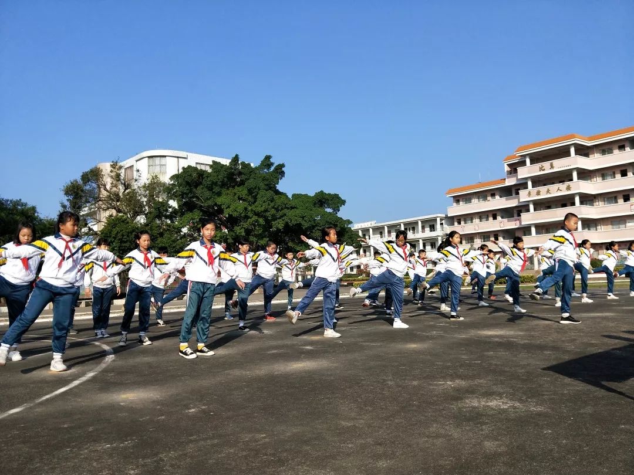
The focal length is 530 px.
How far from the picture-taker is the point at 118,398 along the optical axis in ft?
19.0

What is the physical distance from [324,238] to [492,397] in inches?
248

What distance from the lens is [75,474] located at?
357cm

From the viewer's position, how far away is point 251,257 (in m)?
15.3

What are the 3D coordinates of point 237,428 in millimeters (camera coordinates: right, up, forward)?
(-685, -1650, 4531)

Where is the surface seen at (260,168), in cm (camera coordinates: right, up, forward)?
(-512, 635, 4803)

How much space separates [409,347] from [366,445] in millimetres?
4916

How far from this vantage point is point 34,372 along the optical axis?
766 cm

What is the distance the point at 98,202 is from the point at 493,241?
47.6 metres

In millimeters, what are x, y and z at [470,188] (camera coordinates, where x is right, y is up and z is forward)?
(22620, 7223, 77562)

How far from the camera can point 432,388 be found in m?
5.77

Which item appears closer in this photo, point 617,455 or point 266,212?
point 617,455

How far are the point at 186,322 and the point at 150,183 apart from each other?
48180 millimetres

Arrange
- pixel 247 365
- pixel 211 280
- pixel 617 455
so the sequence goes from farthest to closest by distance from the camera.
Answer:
1. pixel 211 280
2. pixel 247 365
3. pixel 617 455

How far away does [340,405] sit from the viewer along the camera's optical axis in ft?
17.0

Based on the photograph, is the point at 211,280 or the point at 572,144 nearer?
the point at 211,280

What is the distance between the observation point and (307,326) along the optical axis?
12.5 m

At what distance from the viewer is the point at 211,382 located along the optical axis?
21.4 ft

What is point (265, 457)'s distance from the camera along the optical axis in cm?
382

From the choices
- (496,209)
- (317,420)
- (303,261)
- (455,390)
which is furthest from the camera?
(496,209)

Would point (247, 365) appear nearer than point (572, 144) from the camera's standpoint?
Yes

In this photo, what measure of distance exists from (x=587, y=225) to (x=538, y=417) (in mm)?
64560

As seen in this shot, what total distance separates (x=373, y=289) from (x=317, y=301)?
38.0 feet
